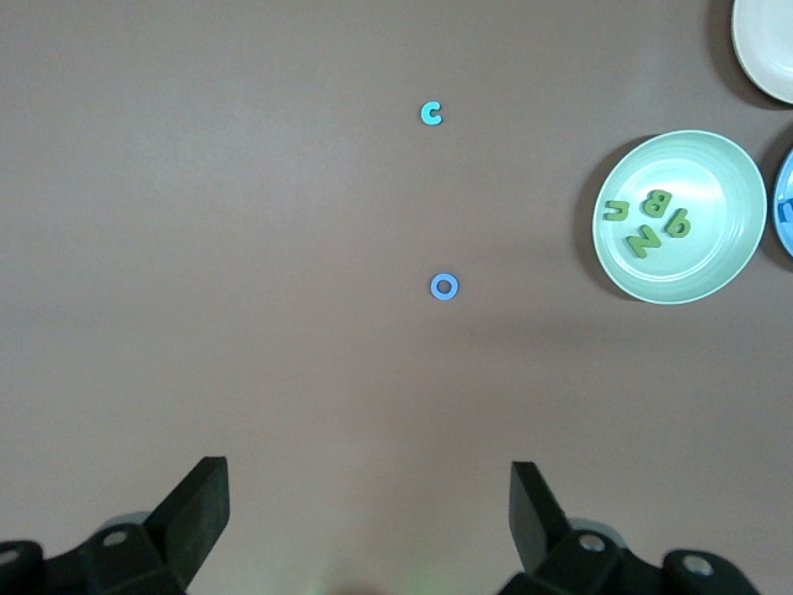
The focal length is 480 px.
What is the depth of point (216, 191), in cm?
57.5
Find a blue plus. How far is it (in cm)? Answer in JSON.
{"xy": [430, 117], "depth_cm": 54.8}
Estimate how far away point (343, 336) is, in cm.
61.2
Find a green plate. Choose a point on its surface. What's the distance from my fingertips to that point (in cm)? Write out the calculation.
Where the fingertips would meet: pixel (370, 484), depth ≈ 16.4 cm
Green plate: pixel (678, 222), depth ≈ 56.2 cm
Ahead = object depth - fingertip depth = 56.2 - 16.4 = 39.8 cm
Right of the fingertips ≈ 33.8 cm
Down from the fingertips ≈ -15.7 cm
Total distance = √(ahead² + right² + down²) = √(39.8² + 33.8² + (-15.7)²) = 54.5 cm
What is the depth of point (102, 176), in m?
0.573
